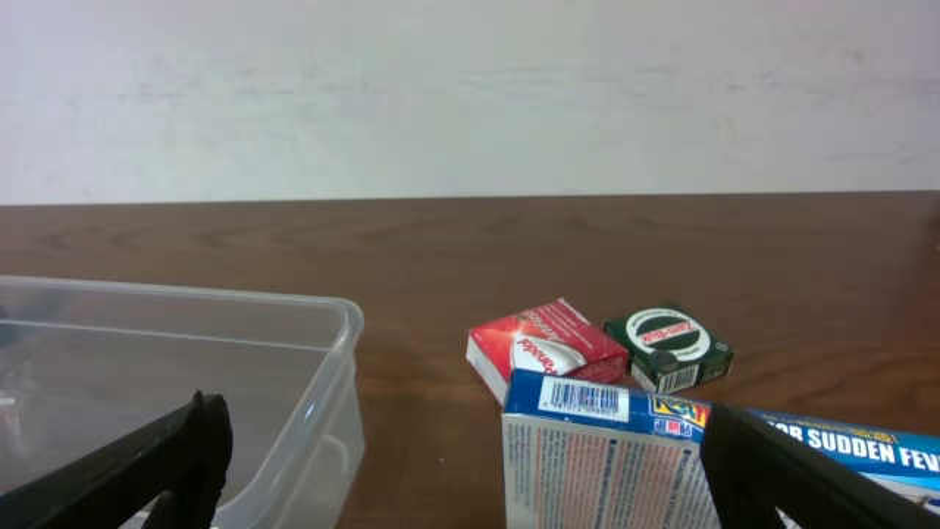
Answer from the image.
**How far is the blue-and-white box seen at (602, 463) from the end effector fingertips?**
Something like 11.2 centimetres.

